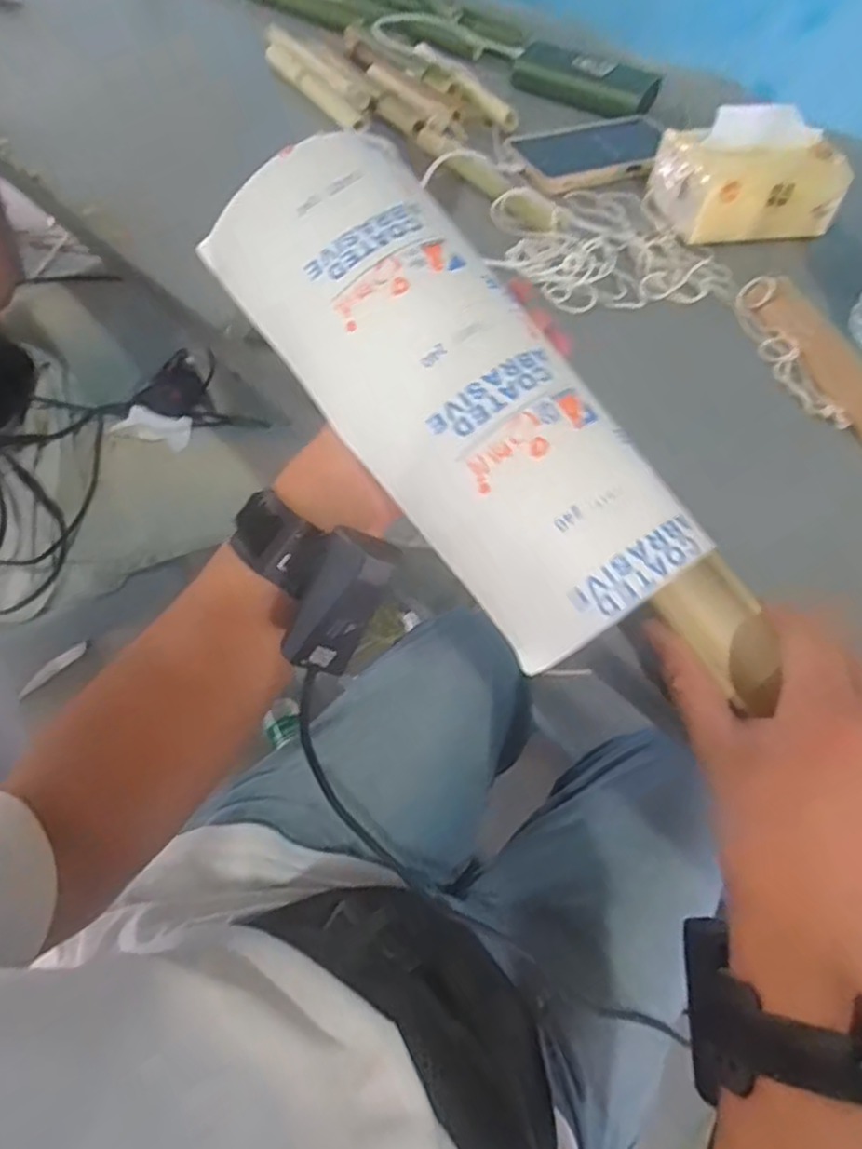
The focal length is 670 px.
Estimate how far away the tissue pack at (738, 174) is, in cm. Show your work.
Edge pixels: (649, 178), (853, 176)
Actual size ≈ 16.4 cm
Size in pixels = sqrt((853 - 649)^2 + (178 - 176)^2) = 204 px
Distance from the camera = focal length * actual size / size in pixels = 670 * 16.4 / 204 = 53.9 cm
